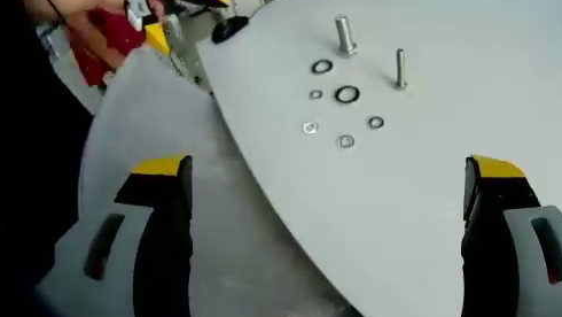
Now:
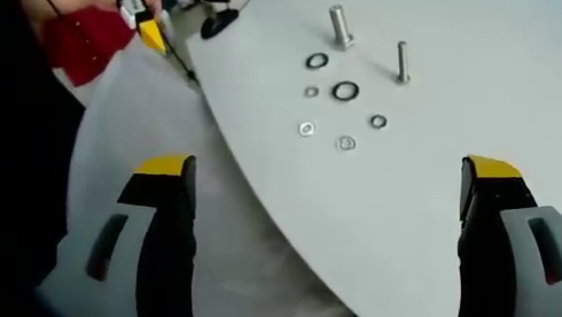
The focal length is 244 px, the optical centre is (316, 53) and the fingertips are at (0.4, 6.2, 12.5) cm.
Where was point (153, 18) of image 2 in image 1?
[158, 22]
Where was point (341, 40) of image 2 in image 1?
[345, 48]
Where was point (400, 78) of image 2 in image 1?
[398, 84]
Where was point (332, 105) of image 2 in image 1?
[335, 106]
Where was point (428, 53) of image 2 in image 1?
[428, 61]
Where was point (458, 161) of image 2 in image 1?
[461, 161]
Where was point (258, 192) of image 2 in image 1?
[264, 189]
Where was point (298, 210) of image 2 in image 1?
[303, 207]
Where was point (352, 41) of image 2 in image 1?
[356, 49]
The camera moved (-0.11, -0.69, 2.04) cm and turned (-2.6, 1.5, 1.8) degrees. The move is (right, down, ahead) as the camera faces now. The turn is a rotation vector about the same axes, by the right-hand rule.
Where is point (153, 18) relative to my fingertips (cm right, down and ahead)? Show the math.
Same point in image 1: (158, 22)
Lens distortion: too large to triangulate
Estimated depth: about 25.6 cm
Right of the camera: about -20.7 cm
Down from the camera: about -4.4 cm
Offset = (right, down, depth) - fingertips = (-20.7, -4.4, 25.6) - (0.4, 6.2, 12.5) = (-21.1, -10.6, 13.1) cm
If I closed now, would that point be between the fingertips? no
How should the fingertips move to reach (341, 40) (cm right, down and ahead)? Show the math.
Same point in image 1: (345, 48)
Lens distortion: small
Corrected for the turn = (345, 48) rotated by (2.6, -1.5, -1.8) degrees = (338, 36)
Disparity in y = 36 - 40 = -4 px, too small to triangulate
Estimated depth: about 35.5 cm
Right of the camera = (x - centre x) * depth / focal length = (341 - 316) * 35.5 / 244 = 3.6 cm
Down from the camera = (y - centre y) * depth / focal length = (40 - 53) * 35.5 / 244 = -1.9 cm
Offset = (right, down, depth) - fingertips = (3.6, -1.9, 35.5) - (0.4, 6.2, 12.5) = (3.2, -8.1, 23.0) cm
If I closed now, would that point be between the fingertips? no
